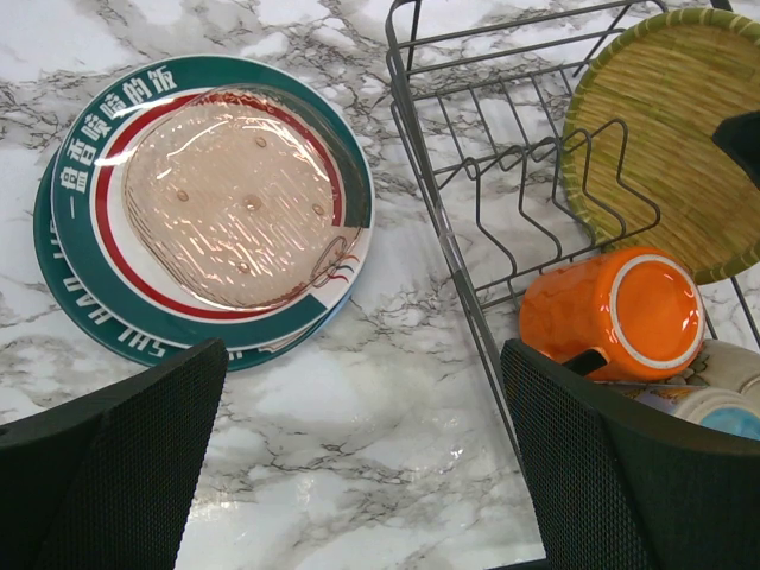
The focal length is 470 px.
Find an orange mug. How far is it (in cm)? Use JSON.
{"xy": [626, 305], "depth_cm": 27.5}
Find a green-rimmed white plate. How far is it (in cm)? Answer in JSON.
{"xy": [114, 267], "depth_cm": 28.8}
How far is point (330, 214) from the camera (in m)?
0.33
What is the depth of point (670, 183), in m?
0.32
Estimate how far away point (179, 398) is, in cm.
11.7
